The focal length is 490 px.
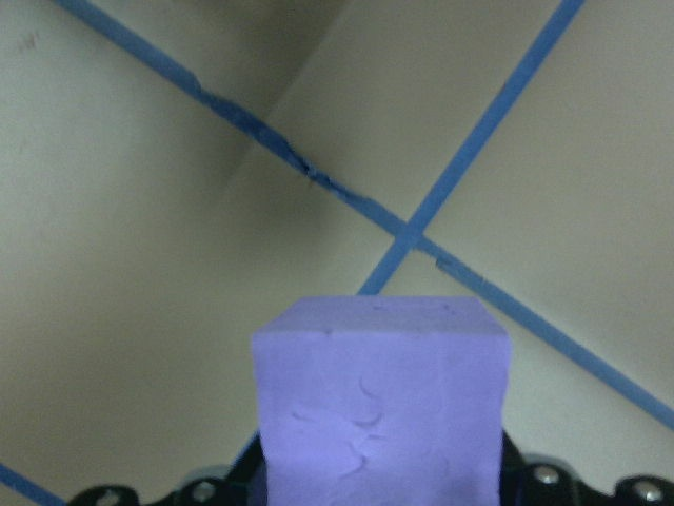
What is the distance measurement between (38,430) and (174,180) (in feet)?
0.503

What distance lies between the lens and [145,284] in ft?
0.825

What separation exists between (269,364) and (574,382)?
0.661 ft

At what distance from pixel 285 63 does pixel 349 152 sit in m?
0.051

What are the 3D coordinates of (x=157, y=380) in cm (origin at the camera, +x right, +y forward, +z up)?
(-9.7, 25.6, -6.7)

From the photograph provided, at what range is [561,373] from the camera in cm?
25.9

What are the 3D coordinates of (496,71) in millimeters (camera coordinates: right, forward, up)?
(75, 237, 88)

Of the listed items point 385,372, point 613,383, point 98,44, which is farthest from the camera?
point 613,383

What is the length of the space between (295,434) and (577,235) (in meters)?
0.189

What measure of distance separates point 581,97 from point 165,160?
20.6cm

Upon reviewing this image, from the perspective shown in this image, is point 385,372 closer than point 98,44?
Yes

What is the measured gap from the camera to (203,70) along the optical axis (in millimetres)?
232

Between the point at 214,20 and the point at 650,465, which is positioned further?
the point at 650,465

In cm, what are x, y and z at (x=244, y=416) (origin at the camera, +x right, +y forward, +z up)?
(-5.2, 26.2, -8.8)

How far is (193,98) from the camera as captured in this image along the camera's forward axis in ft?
0.768

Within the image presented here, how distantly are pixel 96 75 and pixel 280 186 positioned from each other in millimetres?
101

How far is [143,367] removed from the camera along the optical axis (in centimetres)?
25.5

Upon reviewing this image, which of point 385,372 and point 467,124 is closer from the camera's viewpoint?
point 385,372

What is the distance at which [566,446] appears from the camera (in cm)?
26.5

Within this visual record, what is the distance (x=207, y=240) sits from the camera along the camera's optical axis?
0.248 m

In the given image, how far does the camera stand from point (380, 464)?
12.4 cm

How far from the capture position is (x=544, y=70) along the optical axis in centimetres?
23.4

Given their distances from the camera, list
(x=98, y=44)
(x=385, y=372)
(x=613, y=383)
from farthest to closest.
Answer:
(x=613, y=383) → (x=98, y=44) → (x=385, y=372)
